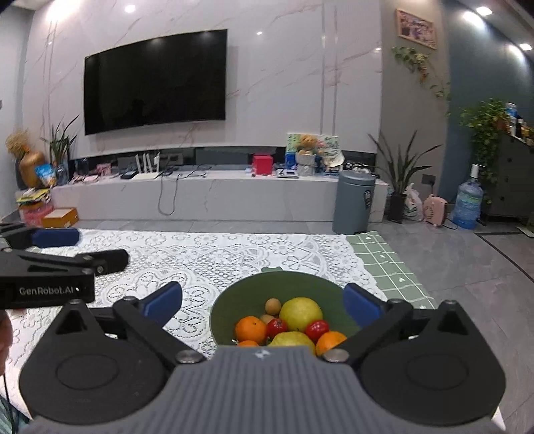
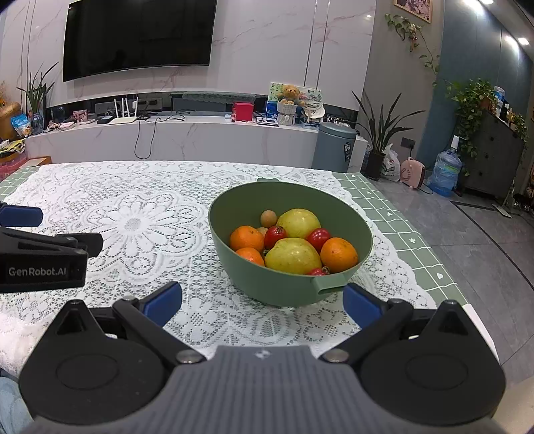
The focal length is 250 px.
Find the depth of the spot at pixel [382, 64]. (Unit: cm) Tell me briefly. 156cm.
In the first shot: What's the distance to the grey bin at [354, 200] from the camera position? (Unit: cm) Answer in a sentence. It's 147cm away.
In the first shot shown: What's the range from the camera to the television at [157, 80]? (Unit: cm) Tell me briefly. Close to 147cm.
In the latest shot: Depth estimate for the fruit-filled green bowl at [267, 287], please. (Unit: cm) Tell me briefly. Maybe 24cm.
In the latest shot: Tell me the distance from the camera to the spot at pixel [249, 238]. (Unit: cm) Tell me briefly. Looks like 32cm.
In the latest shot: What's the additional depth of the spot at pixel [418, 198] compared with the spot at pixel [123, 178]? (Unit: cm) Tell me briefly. Just about 121cm.
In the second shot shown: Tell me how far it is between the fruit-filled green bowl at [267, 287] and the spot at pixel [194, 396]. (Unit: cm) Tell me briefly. Looks like 20cm.
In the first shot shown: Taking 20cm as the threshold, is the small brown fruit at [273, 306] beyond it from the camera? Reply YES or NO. YES
